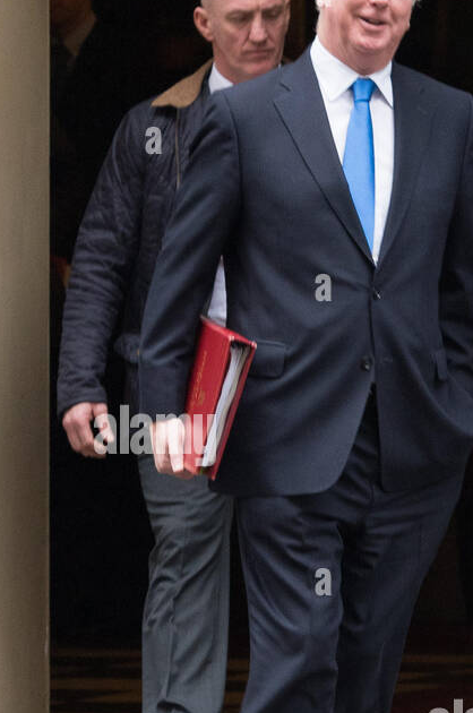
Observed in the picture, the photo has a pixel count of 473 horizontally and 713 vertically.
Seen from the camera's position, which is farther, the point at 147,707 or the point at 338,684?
the point at 147,707

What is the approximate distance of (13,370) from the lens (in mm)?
8328

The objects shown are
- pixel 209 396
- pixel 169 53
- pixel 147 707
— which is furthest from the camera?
pixel 169 53

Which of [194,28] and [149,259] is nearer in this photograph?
[149,259]

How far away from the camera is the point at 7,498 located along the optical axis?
27.2ft

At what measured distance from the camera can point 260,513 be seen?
6.19 metres

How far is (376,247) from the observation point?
247 inches

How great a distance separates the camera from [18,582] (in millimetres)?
8349

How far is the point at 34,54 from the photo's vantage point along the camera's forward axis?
8542mm

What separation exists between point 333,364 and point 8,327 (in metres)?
2.28

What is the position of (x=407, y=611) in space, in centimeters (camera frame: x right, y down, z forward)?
(37, 55, 637)

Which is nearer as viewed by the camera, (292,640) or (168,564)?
(292,640)

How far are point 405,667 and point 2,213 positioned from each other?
3834 millimetres

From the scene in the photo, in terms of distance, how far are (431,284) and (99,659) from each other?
601 cm

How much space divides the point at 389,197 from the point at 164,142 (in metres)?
1.76

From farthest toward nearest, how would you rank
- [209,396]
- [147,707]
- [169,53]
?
[169,53], [147,707], [209,396]

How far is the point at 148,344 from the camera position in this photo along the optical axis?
6223mm

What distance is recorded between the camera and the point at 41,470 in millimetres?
8505

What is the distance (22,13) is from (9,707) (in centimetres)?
196

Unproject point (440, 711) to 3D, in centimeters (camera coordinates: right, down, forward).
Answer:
(68, 118, 984)

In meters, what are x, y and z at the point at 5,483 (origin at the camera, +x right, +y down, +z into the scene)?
(-0.64, 0.35, 8.27)

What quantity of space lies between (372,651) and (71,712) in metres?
4.13

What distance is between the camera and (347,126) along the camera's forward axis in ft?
20.9
